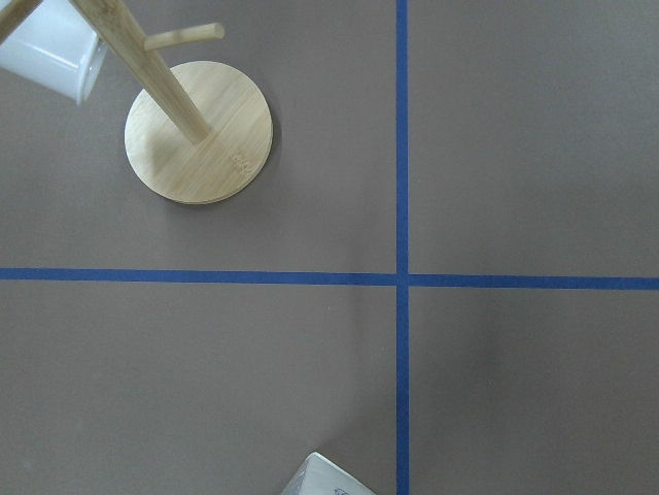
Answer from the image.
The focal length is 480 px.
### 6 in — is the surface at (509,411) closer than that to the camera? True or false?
false

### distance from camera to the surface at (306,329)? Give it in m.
0.394 m

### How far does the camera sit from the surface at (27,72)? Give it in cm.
28.9 cm

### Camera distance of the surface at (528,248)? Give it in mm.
395 mm

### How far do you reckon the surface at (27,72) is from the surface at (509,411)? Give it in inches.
16.2 in

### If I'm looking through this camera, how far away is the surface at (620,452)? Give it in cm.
36.9 cm

